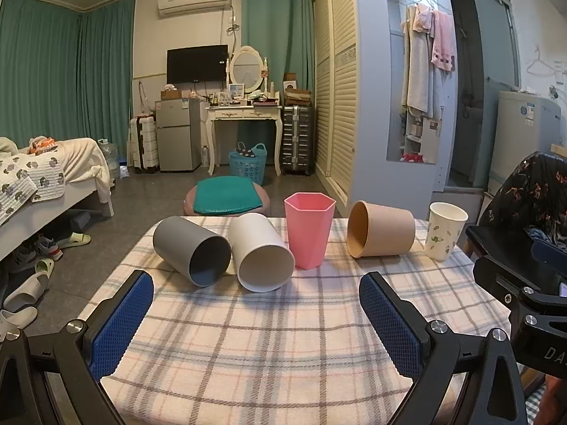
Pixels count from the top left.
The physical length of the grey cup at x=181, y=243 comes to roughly 4.4 in.
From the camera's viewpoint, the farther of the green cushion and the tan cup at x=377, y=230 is the green cushion.
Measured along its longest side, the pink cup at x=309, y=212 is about 4.3 in.
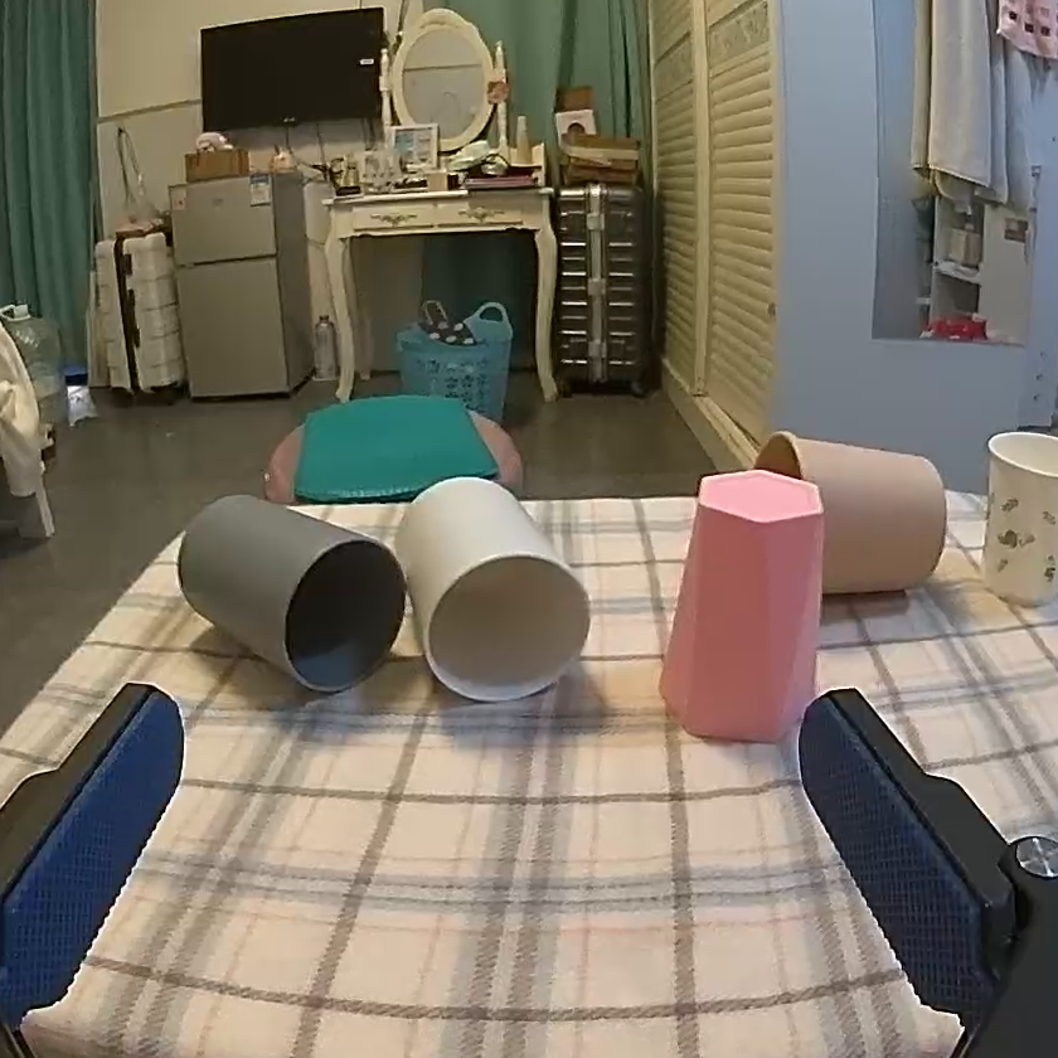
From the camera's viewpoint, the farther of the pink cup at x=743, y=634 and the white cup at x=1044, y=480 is the white cup.
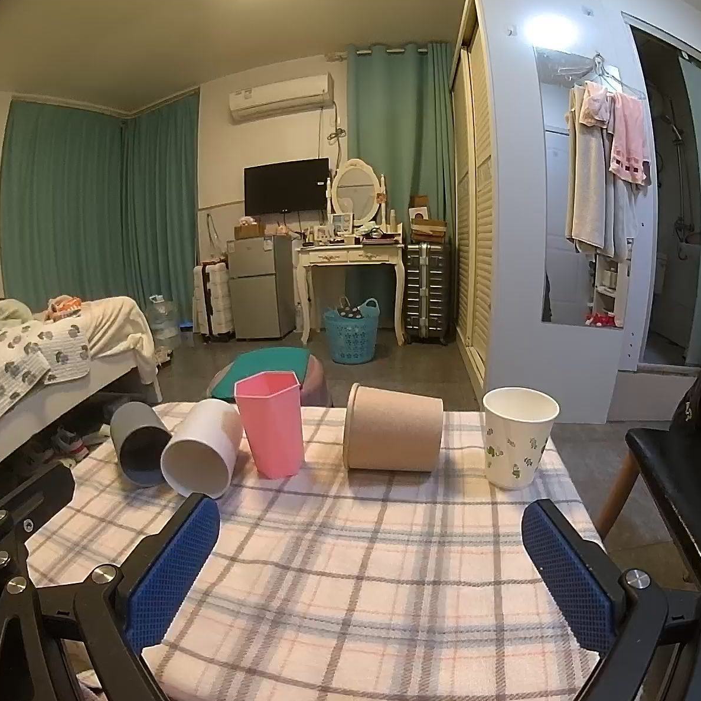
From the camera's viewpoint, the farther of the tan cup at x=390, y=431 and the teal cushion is the teal cushion.
